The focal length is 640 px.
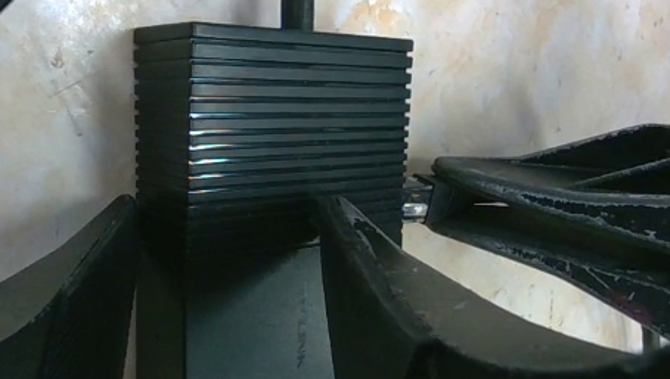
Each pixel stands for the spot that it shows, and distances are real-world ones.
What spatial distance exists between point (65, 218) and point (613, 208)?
0.14 meters

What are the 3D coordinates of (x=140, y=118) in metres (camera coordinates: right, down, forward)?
(-0.044, -0.016, 0.141)

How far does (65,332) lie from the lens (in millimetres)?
79

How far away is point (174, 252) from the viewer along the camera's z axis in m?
0.14

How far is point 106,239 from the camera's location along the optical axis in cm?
11.0

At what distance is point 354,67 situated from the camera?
0.502ft

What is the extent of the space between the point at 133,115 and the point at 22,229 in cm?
3.6

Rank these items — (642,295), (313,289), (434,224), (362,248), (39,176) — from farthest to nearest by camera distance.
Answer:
(434,224), (642,295), (313,289), (39,176), (362,248)

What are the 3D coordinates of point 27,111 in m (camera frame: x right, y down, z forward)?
(-0.067, -0.017, 0.130)

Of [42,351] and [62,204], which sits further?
[62,204]

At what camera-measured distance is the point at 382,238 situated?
0.394ft

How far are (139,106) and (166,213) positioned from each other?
0.085 feet

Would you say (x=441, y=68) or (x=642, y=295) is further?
(x=441, y=68)

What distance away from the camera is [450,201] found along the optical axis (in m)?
0.20

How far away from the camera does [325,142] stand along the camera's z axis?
15.0 centimetres

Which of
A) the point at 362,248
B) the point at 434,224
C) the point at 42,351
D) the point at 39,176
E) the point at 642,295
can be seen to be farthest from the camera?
the point at 434,224

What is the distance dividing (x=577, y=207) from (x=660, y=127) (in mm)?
55

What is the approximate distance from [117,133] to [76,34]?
0.98 inches

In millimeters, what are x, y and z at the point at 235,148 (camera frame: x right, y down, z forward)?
(-21, -9, 135)

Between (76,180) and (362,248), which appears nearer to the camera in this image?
(362,248)

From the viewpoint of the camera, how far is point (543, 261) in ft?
0.63

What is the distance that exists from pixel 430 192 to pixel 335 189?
0.180 feet

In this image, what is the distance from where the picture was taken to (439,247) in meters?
0.23
